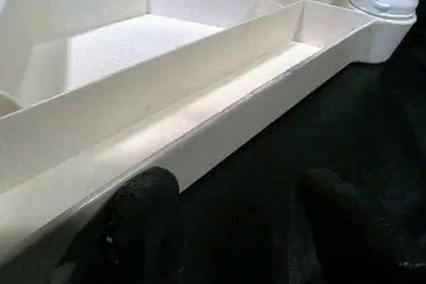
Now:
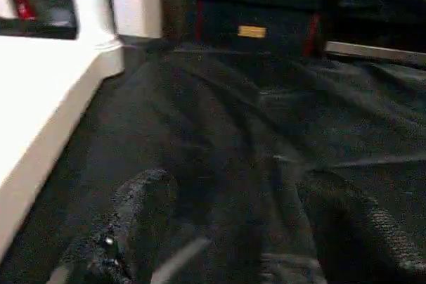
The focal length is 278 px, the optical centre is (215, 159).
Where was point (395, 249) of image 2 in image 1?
on the gripper
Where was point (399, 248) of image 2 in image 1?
on the gripper
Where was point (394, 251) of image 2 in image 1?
on the gripper
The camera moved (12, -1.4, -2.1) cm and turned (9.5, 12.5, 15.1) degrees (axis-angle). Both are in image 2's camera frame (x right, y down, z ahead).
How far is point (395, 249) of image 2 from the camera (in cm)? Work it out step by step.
In image 1: it moves with the camera, so can't triangulate
Depth by eye ≈ 6.3 cm
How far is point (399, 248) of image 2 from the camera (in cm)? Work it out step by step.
In image 1: it moves with the camera, so can't triangulate
Depth by eye ≈ 6.3 cm
